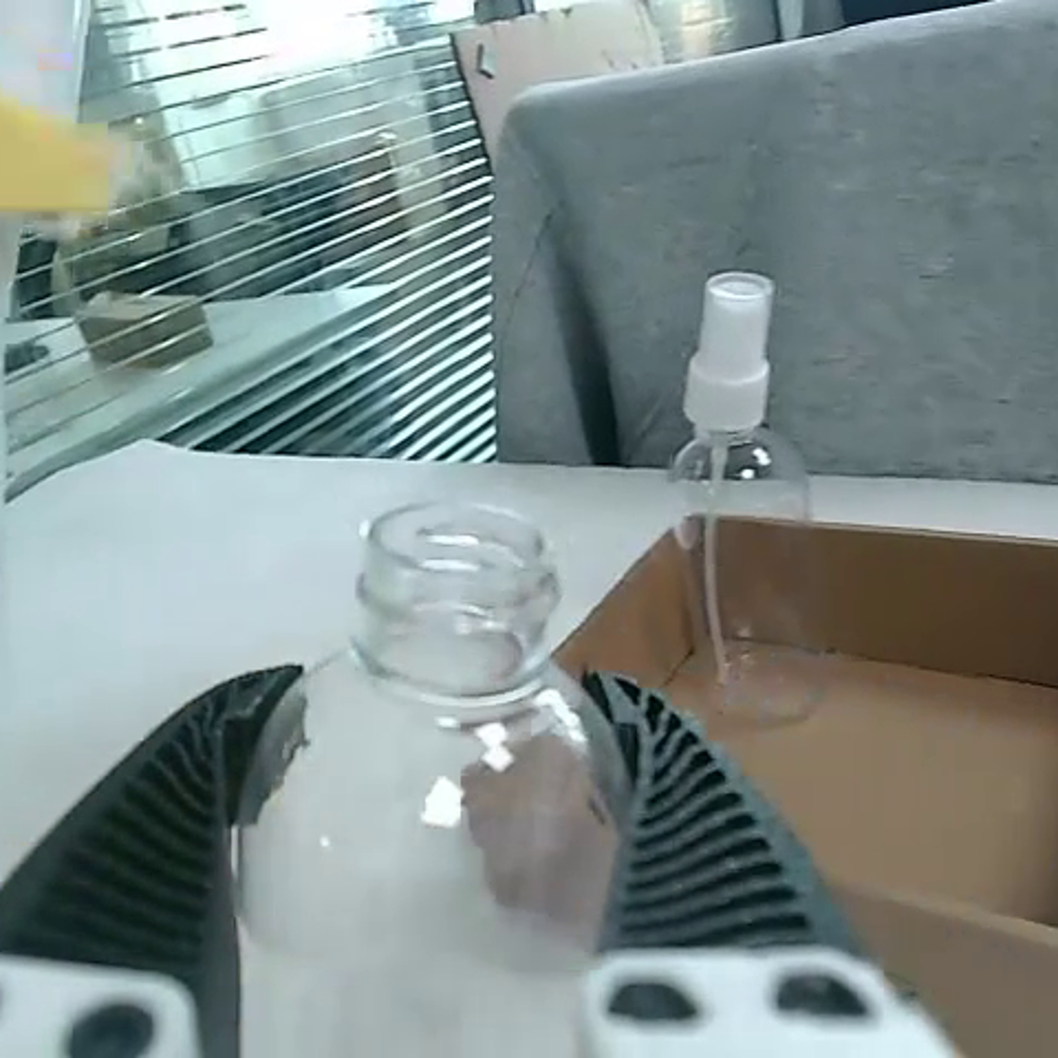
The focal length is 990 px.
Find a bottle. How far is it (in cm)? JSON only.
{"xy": [437, 783], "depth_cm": 10.1}
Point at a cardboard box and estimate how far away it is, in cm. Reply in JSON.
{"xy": [951, 783], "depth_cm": 28.3}
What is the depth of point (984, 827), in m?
0.267
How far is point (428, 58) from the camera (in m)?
1.256
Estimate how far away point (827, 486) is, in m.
0.460
